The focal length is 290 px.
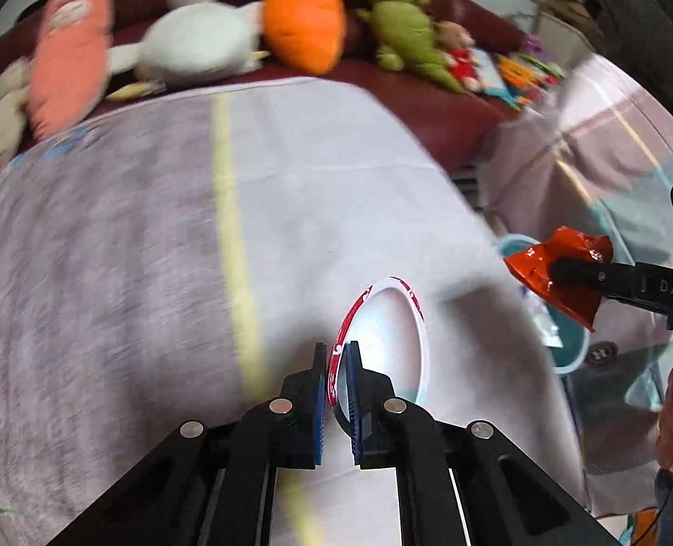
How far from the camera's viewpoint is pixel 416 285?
0.228 meters

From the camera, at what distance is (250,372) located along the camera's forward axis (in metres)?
0.170

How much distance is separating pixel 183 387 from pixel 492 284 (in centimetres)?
27.5

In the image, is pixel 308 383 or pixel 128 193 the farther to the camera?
pixel 128 193

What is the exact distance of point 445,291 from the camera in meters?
0.230

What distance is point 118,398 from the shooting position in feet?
0.446

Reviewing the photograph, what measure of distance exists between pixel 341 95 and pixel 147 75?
41.1 cm

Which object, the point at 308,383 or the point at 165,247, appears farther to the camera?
the point at 165,247

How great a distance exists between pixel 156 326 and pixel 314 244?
13.9 centimetres

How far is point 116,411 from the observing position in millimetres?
131

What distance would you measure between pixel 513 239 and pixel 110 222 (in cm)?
53.0

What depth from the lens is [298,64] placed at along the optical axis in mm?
625

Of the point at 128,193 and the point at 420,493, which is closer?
the point at 420,493

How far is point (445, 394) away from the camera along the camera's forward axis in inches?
7.17

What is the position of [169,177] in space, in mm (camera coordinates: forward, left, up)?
(243, 170, 99)

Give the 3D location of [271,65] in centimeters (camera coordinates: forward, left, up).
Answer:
(60.9, 17.6, 56.6)

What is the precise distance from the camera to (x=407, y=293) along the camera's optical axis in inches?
4.69

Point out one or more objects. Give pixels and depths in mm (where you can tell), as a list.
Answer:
- white goose (194, 45)
- dark red leather-like sofa (439, 115): 608 mm
- cloth (342, 188): 269 mm
- green dinosaur (404, 31)
- orange carrot (305, 22)
- paper cup (382, 339): 122 mm
